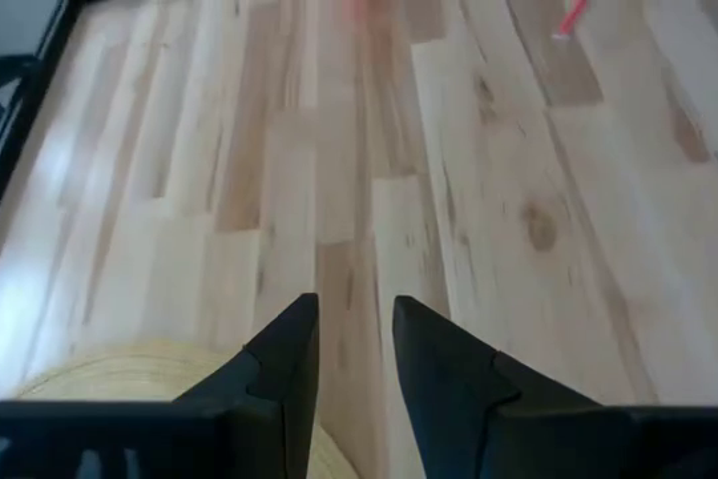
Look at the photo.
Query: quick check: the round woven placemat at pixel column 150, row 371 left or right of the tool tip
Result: left
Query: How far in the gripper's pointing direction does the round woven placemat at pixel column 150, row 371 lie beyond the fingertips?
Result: 153 mm
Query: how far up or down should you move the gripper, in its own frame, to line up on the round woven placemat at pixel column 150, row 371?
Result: down 130 mm
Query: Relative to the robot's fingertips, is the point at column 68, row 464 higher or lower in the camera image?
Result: lower
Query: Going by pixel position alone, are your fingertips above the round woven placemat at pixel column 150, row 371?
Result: yes
